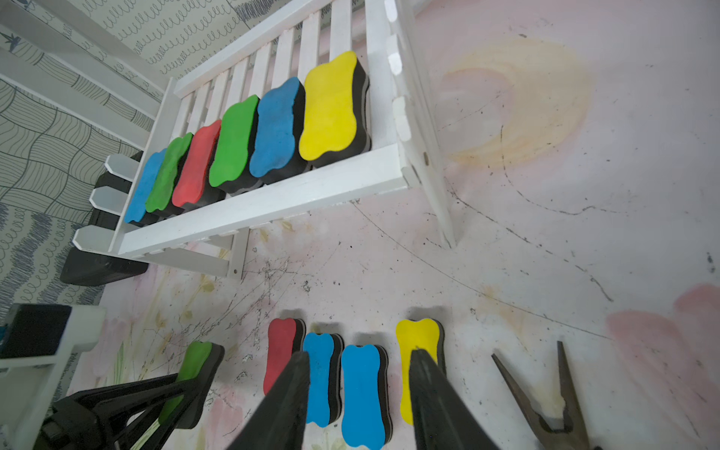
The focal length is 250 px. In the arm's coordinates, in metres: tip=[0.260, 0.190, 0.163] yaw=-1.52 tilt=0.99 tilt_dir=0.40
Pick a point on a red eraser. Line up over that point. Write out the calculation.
Red eraser: at (188, 191)
Spot straight below the gripper: (436, 355)
Error right in the image ≈ -0.141 m
Error up in the image ≈ 0.103 m
Image right, in the arm's axes = (cos(yaw), sin(yaw)) = (cos(-1.52), sin(-1.52)) = (0.051, -0.999)
Image up, in the arm's axes = (-sin(yaw), cos(yaw)) = (0.999, 0.051)
Move = error right * image right + error up * image up = -0.141 * (0.051, -0.999) + 0.103 * (0.999, 0.051) = (0.096, 0.146) m
New position = tip + move = (0.260, 0.190) + (0.096, 0.146) = (0.356, 0.336) m
Length of the move = sqrt(0.096^2 + 0.146^2) = 0.175 m
Lined up already (within 0.02 m)? 0.175 >= 0.02, so no
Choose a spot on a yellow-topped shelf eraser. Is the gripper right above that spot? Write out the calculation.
Yellow-topped shelf eraser: at (336, 138)
Spot straight below the gripper: (436, 355)
Error right in the image ≈ -0.011 m
Error up in the image ≈ 0.103 m
Image right, in the arm's axes = (cos(yaw), sin(yaw)) = (cos(-1.52), sin(-1.52)) = (0.051, -0.999)
Image up, in the arm's axes = (-sin(yaw), cos(yaw)) = (0.999, 0.051)
Move = error right * image right + error up * image up = -0.011 * (0.051, -0.999) + 0.103 * (0.999, 0.051) = (0.102, 0.016) m
New position = tip + move = (0.260, 0.190) + (0.102, 0.016) = (0.362, 0.206) m
Length of the move = sqrt(0.102^2 + 0.016^2) = 0.103 m
Lined up (within 0.02 m)? 0.103 >= 0.02, so no
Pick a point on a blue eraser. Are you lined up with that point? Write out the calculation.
Blue eraser: at (366, 419)
Spot straight below the gripper: (436, 355)
Error right in the image ≈ -0.058 m
Error up in the image ≈ -0.045 m
Image right, in the arm's axes = (cos(yaw), sin(yaw)) = (cos(-1.52), sin(-1.52)) = (0.051, -0.999)
Image up, in the arm's axes = (-sin(yaw), cos(yaw)) = (0.999, 0.051)
Move = error right * image right + error up * image up = -0.058 * (0.051, -0.999) + (-0.045) * (0.999, 0.051) = (-0.048, 0.056) m
New position = tip + move = (0.260, 0.190) + (-0.048, 0.056) = (0.212, 0.246) m
Length of the move = sqrt((-0.048)^2 + 0.056^2) = 0.074 m
Lined up (within 0.02 m)? 0.074 >= 0.02, so no
